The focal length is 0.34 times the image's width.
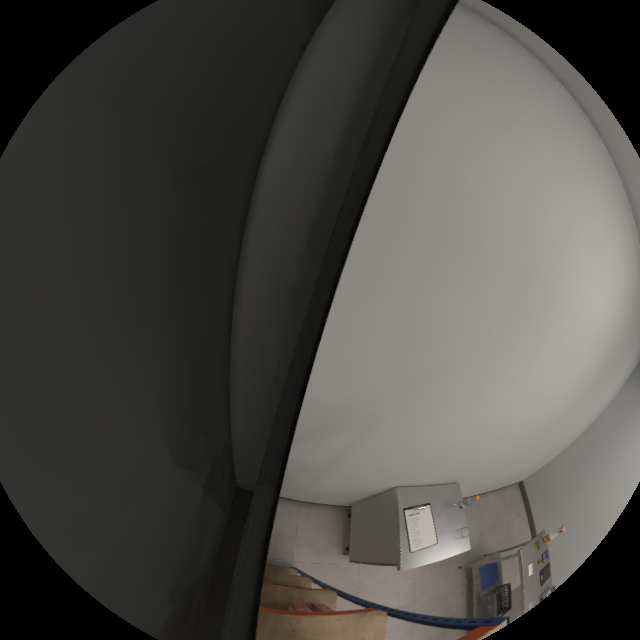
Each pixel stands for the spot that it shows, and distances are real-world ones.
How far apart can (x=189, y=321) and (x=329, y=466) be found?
0.938m

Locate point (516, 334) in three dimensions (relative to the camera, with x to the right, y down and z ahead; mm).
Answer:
(540, 40, 419)

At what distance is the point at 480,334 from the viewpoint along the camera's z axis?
1.418 ft

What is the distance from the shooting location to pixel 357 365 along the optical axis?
1.668ft

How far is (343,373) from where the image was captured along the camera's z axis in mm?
526

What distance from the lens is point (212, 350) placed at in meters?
0.395

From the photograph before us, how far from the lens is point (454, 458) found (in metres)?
0.808

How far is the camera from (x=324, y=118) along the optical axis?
0.823ft

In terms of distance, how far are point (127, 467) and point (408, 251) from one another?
544mm

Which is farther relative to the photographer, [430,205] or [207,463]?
[207,463]

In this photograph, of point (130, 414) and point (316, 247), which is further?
point (316, 247)

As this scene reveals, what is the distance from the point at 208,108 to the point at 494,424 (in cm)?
121.2

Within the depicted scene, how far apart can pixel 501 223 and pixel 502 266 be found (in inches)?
3.75

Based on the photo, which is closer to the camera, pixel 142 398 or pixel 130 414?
pixel 130 414

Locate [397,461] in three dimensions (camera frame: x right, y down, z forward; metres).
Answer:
(0.357, 0.652, 0.803)

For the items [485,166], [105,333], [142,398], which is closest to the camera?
[105,333]

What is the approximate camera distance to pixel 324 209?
339mm

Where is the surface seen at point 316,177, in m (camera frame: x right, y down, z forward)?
(-0.006, -0.241, 0.310)

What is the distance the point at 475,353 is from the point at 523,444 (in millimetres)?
1262

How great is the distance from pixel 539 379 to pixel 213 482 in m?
1.311

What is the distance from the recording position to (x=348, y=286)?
40.9 cm

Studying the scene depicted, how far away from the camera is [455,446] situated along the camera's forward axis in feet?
2.399

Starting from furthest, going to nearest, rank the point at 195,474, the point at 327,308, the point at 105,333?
the point at 195,474
the point at 105,333
the point at 327,308
